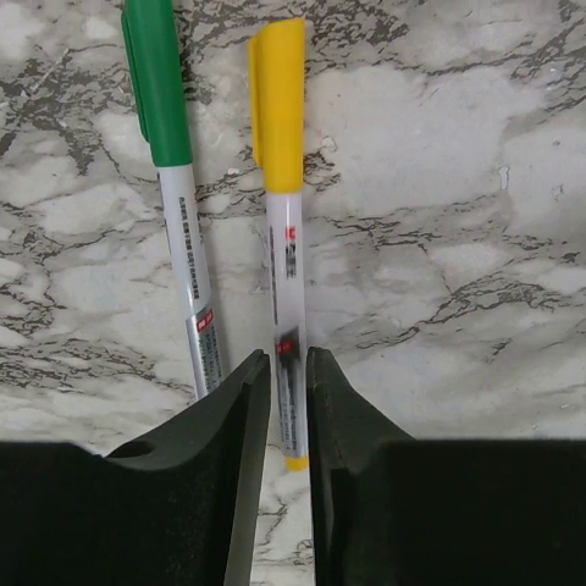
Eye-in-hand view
The yellow cap at pixel column 277, row 45 is located 3.4 in from the end effector's fingertips.
